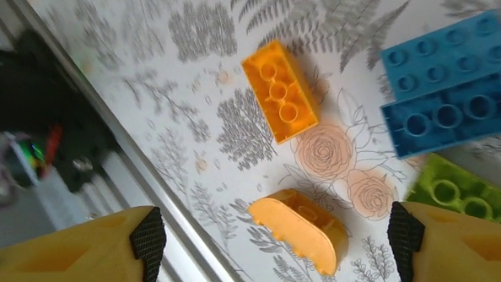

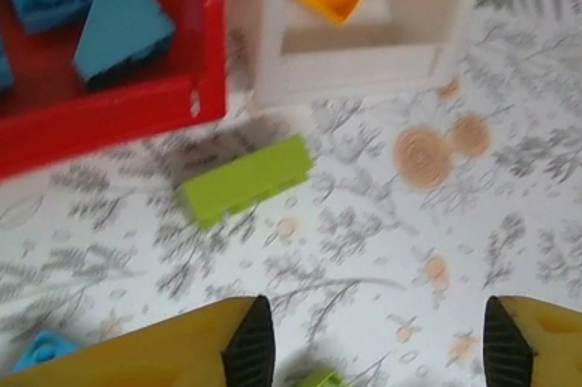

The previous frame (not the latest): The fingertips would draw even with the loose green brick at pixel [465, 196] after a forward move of 6.3 cm.
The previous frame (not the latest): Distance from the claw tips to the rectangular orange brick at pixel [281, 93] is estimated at 13.3 cm.
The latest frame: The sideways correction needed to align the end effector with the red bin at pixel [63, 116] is 12.9 cm left.
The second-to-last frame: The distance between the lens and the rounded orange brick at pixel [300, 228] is 19.4 cm.
